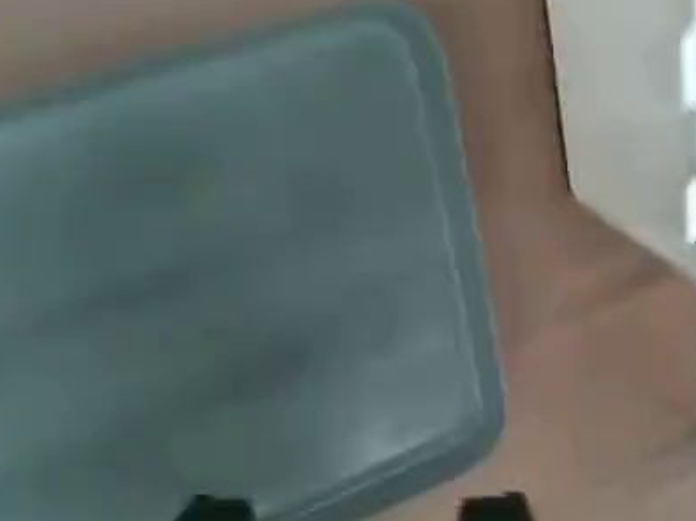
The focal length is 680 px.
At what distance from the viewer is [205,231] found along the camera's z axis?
28.8 centimetres

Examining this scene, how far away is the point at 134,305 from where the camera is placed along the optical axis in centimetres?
29.1

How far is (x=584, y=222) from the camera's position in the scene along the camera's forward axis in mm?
352

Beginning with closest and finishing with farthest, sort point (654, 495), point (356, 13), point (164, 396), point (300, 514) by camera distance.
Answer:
point (356, 13)
point (164, 396)
point (300, 514)
point (654, 495)

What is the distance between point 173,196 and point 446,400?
0.179 metres

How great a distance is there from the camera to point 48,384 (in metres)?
0.292

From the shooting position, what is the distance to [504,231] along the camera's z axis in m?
0.339

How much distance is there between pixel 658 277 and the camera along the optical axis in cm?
38.3

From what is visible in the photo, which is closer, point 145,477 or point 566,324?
point 145,477

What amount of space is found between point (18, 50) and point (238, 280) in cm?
11.7

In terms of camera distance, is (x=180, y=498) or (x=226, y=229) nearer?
(x=226, y=229)

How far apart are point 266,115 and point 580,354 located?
0.229 metres

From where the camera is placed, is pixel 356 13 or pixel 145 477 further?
pixel 145 477

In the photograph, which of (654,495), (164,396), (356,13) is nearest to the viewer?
(356,13)

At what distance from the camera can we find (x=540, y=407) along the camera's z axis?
0.392 meters

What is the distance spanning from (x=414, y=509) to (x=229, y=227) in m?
0.210

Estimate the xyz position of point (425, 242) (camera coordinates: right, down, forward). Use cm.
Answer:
(3.7, -0.8, 32.1)

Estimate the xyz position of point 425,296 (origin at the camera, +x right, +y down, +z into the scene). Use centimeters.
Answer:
(3.8, 1.8, 33.2)

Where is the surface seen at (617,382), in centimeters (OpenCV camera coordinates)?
(16.7, 7.6, 40.6)

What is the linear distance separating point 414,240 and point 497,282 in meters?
0.059

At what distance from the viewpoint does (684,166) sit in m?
0.234

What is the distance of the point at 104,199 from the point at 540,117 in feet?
0.642

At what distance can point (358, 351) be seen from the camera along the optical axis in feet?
1.093
